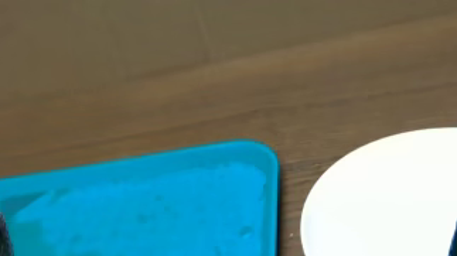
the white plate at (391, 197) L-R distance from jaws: 115mm right
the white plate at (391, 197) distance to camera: 326mm
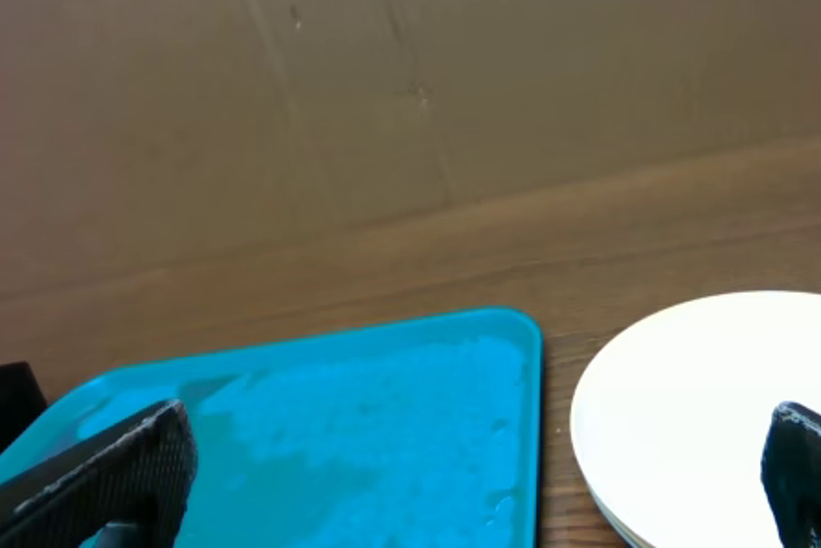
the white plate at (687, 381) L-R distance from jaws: 115mm right
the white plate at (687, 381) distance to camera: 325mm
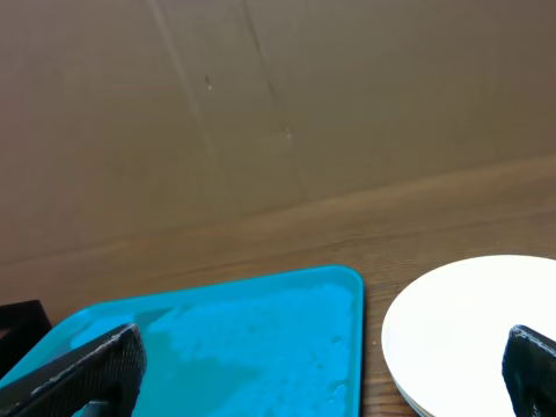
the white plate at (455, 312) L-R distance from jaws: 115mm right
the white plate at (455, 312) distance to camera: 326mm
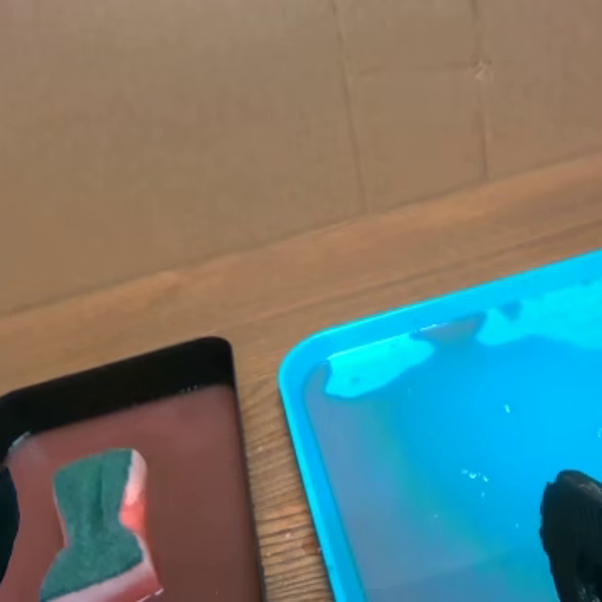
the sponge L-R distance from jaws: 83mm left
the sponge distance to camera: 251mm
